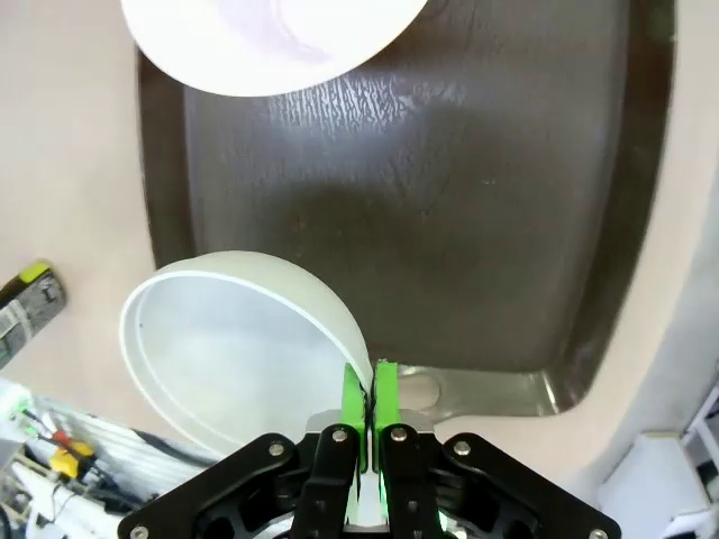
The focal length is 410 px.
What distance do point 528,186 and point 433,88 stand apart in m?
0.076

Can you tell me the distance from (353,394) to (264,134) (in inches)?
6.21

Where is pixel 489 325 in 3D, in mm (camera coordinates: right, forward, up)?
(83, 254, -30)

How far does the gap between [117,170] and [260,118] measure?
0.369 feet

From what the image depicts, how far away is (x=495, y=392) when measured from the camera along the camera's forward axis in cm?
26.7

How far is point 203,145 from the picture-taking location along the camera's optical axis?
0.222m

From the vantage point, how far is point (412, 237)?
0.766 ft

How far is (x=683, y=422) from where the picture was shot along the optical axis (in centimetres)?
146.6

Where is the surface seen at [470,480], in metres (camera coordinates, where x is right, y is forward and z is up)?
(0.027, 0.089, -0.050)

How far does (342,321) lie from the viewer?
132 mm

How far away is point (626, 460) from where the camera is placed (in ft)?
5.298

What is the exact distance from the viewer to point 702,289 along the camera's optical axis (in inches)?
45.07

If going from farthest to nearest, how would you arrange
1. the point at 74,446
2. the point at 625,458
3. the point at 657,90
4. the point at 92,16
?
the point at 625,458 → the point at 74,446 → the point at 92,16 → the point at 657,90

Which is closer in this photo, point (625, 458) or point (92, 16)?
point (92, 16)

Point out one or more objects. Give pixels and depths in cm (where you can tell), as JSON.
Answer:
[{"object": "white plate", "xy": [271, 35]}, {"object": "white bowl", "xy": [229, 347], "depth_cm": 16.9}]

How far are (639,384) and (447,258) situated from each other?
0.679 feet

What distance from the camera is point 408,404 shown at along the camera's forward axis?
0.892 feet

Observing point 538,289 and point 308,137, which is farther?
point 538,289
